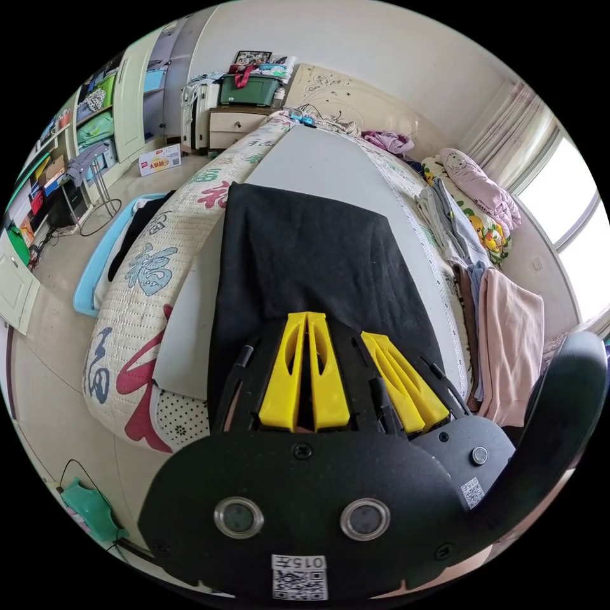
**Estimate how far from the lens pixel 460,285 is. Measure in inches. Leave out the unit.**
15.2

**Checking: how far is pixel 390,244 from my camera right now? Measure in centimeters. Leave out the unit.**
28.3

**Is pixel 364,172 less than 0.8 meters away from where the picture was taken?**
yes

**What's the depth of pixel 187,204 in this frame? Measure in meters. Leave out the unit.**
0.246

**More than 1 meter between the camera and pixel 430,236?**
no

